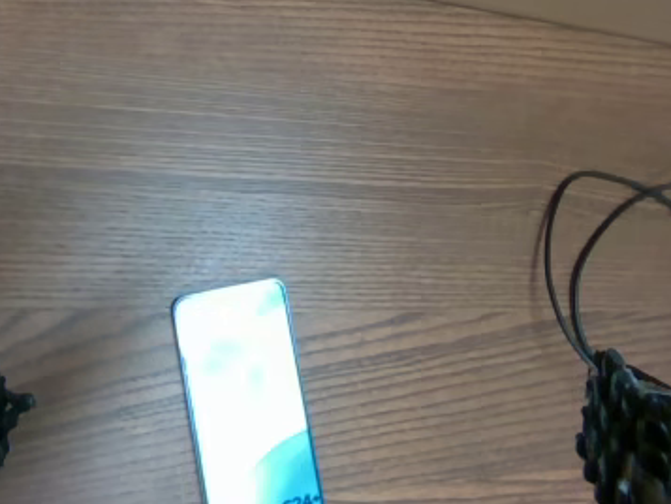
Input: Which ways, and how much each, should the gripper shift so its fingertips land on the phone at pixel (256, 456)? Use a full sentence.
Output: Reaching the phone means the fingers travel 3 cm left, 26 cm down and 20 cm forward.
